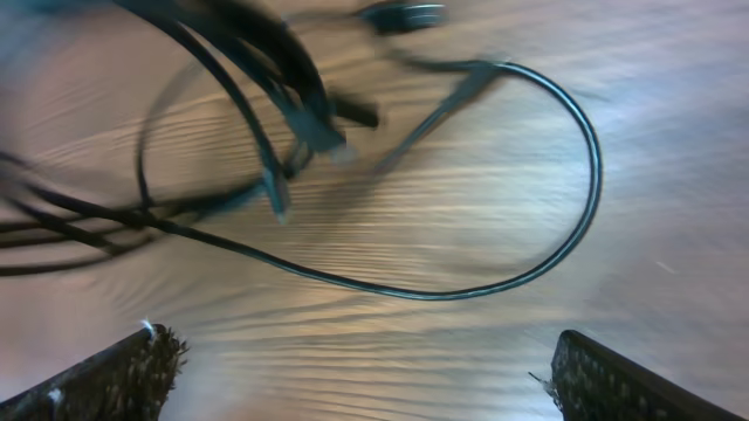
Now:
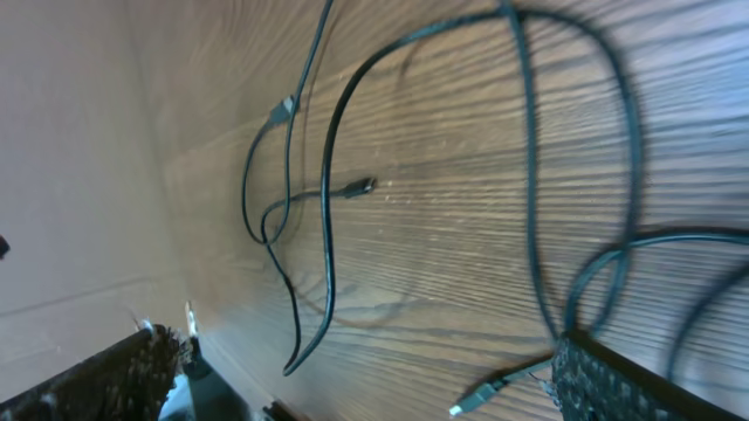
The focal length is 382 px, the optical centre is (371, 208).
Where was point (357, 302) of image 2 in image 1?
[195, 300]
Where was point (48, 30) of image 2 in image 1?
out of view
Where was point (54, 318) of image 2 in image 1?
out of view
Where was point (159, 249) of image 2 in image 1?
out of view
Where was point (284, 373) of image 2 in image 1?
hidden
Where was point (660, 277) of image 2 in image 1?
[400, 246]
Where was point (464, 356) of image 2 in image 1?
[282, 330]
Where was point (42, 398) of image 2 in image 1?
on the gripper
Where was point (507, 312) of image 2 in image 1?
[314, 286]
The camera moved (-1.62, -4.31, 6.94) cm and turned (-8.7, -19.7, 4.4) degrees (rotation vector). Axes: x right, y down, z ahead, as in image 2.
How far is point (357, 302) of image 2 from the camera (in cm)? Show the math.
In image 1: (195, 300)
Lens distortion: small
Corrected for the turn = (195, 300) rotated by (8.7, 19.7, -4.4) degrees = (344, 242)
Shift in y = 242 - 302 = -60 px
Pixels from centre = 242 - 208 = 34 px
Depth = (focal length * move down - pixels from centre * move ahead) / shift = (382 * (-4.31) - 34 * 6.94) / (-60) = (-1646.42 - 235.96) / (-60) = -1882.38 / (-60) = 31.4 cm
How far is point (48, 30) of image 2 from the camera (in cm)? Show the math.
In image 1: out of view, so can't triangulate
Depth: about 69.2 cm
